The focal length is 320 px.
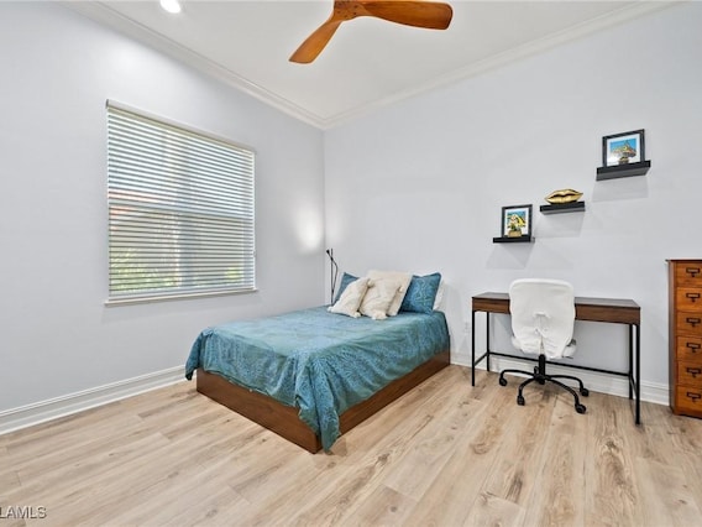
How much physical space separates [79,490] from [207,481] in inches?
23.2

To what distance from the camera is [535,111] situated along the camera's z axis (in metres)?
2.93

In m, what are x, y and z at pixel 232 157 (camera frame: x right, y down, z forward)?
(-1.25, -1.12, 3.46)

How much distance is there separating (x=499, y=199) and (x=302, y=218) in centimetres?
235

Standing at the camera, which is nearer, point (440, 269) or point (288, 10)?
point (288, 10)

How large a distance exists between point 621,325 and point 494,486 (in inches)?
73.6

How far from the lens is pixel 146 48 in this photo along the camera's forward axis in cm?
280

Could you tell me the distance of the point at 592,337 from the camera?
105 inches

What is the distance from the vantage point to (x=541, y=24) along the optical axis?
2.65 meters

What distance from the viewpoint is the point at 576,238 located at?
2730 millimetres

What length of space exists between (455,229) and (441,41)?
172 cm

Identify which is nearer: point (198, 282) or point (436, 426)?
point (436, 426)

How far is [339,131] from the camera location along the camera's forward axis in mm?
4390

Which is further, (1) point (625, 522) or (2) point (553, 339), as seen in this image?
(2) point (553, 339)

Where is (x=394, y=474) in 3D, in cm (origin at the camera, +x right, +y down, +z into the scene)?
(23, 109, 167)

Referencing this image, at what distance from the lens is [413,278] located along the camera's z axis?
3459 millimetres

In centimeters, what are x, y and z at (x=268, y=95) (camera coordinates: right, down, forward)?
(-94, -191, 372)

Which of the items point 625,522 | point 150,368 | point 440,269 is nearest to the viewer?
point 625,522

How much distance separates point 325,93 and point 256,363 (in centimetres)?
308

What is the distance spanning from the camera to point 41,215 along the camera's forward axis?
7.48 feet

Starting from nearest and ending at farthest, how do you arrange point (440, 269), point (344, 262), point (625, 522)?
1. point (625, 522)
2. point (440, 269)
3. point (344, 262)

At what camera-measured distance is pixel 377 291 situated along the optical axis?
3.25m

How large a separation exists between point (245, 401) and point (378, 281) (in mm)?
1667
